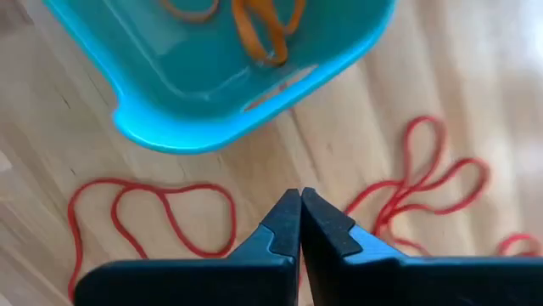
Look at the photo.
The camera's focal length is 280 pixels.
How far away does pixel (394, 79) sit from the point where this was shot? 16.1 centimetres
I want to know how far pixel (350, 137) is from the camera. 16.3 centimetres
Identify the one closer to the camera: pixel (448, 157) or pixel (393, 38). pixel (393, 38)
What is the distance between the camera and pixel (218, 114)? 13.0 centimetres
How far off is pixel (218, 114) from pixel (393, 38)? 10.7 centimetres
